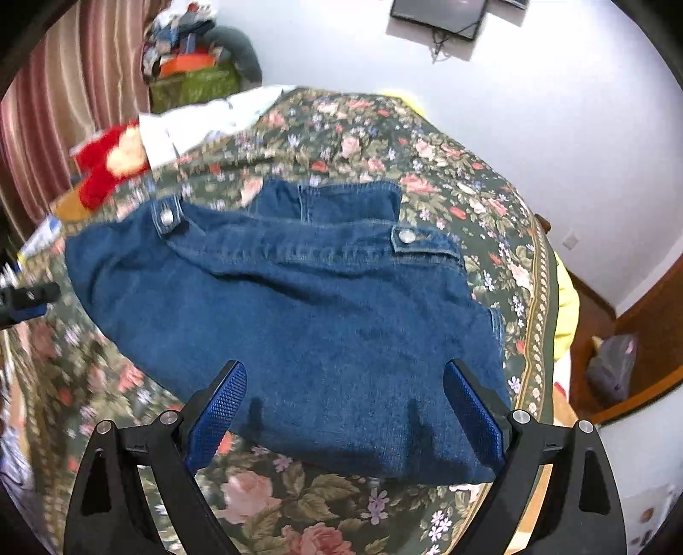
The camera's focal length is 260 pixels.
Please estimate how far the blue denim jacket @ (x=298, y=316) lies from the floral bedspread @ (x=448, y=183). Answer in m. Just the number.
0.370
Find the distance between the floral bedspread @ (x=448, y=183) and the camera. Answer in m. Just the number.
0.427
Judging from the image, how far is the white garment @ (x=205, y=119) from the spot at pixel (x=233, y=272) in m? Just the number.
0.489
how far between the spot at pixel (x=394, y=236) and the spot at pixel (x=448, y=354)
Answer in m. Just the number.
0.124
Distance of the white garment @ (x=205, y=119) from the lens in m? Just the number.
0.466
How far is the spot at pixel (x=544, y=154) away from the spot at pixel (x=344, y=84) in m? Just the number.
1.130
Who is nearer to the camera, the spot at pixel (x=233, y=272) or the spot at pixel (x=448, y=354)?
spot at pixel (x=448, y=354)
